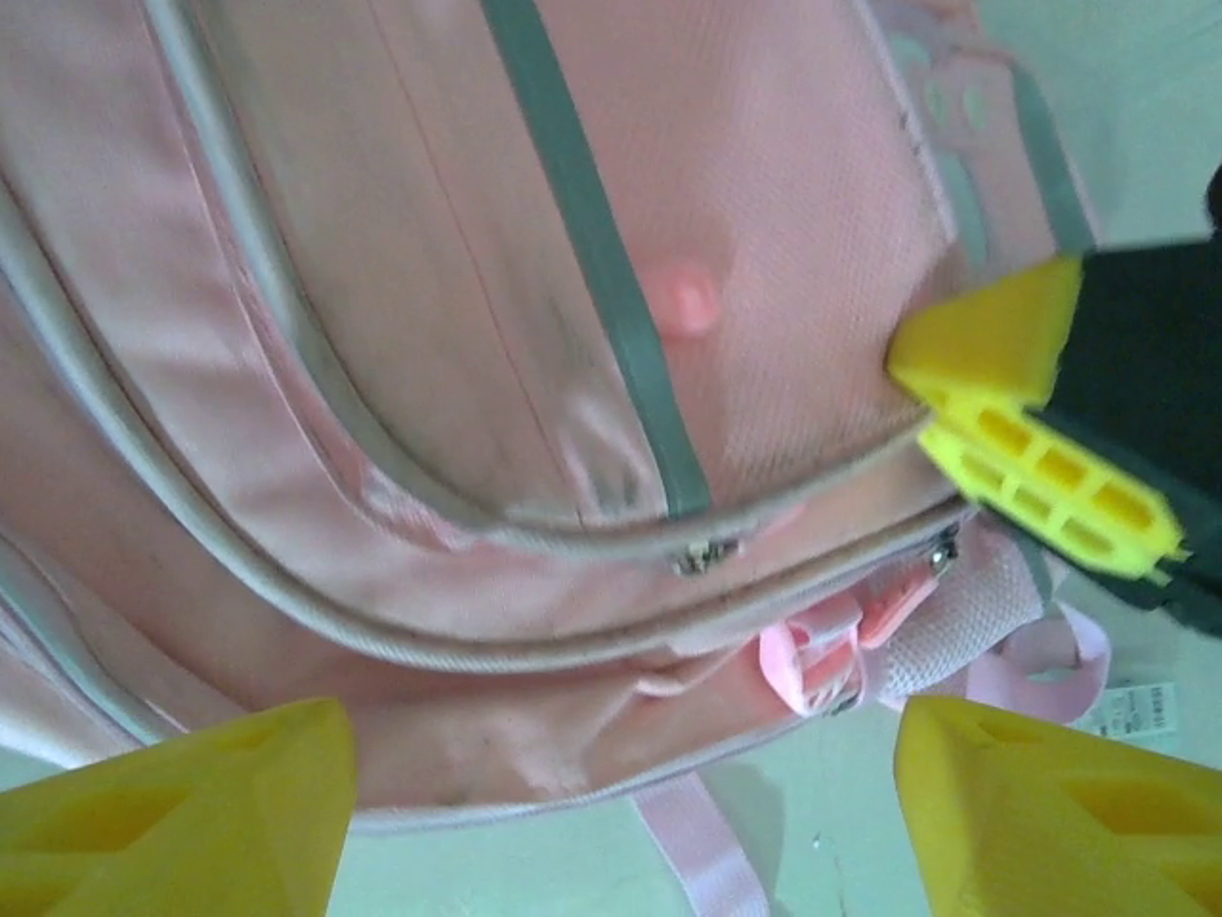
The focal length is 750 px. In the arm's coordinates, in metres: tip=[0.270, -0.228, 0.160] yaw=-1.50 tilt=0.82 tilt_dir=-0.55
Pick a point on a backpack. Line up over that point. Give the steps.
Backpack: at (524, 230)
Where the gripper would land: (439, 675)
Gap right in the picture ~ -0.002 m
Gap up in the picture ~ 0.079 m
Picture right, in the arm's axes = (cos(yaw), sin(yaw)) = (cos(-1.50), sin(-1.50)) = (0.071, -0.997)
Picture up, in the arm's axes = (-sin(yaw), cos(yaw)) = (0.997, 0.071)
Move = gap right * picture right + gap up * picture up = -0.002 * (0.071, -0.997) + 0.079 * (0.997, 0.071) = (0.079, 0.008) m
Goal = tip + move = (0.270, -0.228) + (0.079, 0.008) = (0.349, -0.220) m
Distance to move = sqrt(0.079**2 + 0.008**2) = 0.079 m
Lined up already (within 0.02 m)? 0.079 >= 0.02, so no
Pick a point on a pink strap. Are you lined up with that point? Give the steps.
Pink strap: at (694, 835)
Where the gripper would land: (439, 675)
Gap right in the picture ~ 0.113 m
Gap up in the picture ~ -0.068 m
Picture right, in the arm's axes = (cos(yaw), sin(yaw)) = (cos(-1.50), sin(-1.50)) = (0.071, -0.997)
Picture up, in the arm's axes = (-sin(yaw), cos(yaw)) = (0.997, 0.071)
Move = gap right * picture right + gap up * picture up = 0.113 * (0.071, -0.997) + (-0.068) * (0.997, 0.071) = (-0.060, -0.117) m
Goal = tip + move = (0.270, -0.228) + (-0.060, -0.117) = (0.210, -0.345) m
Distance to move = sqrt((-0.060)**2 + (-0.117)**2) = 0.131 m
Lined up (within 0.02 m)? 0.131 >= 0.02, so no
